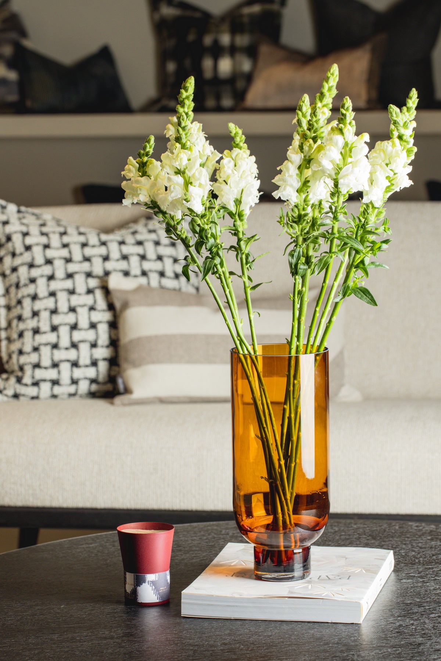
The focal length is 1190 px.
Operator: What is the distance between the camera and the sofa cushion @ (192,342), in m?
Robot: The camera is 2.59 metres from the sofa cushion @ (192,342).
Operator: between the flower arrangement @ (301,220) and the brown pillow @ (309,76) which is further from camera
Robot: The brown pillow, I'd say.
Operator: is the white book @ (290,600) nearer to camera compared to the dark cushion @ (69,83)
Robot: Yep.
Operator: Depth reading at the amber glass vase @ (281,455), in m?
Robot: Its depth is about 1.54 metres.
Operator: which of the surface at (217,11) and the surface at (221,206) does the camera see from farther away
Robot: The surface at (217,11), I'd say.
